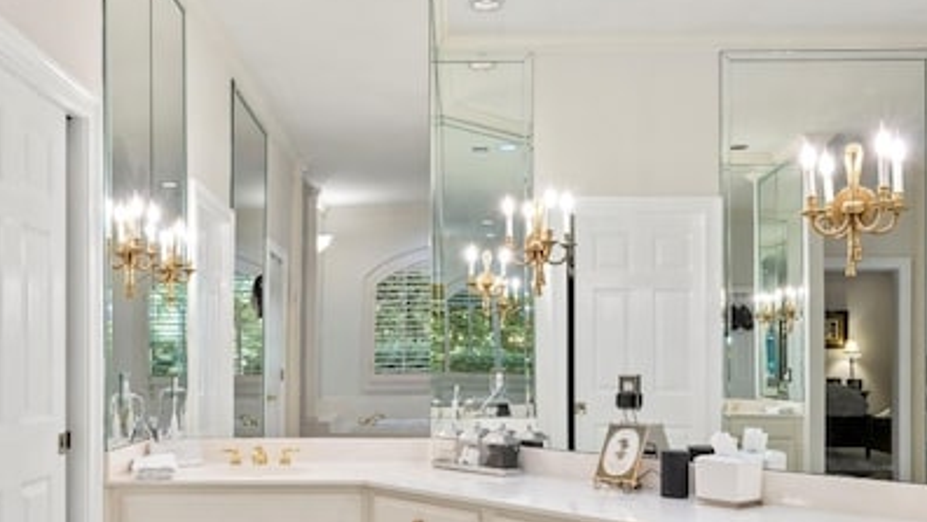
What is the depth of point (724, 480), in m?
2.50
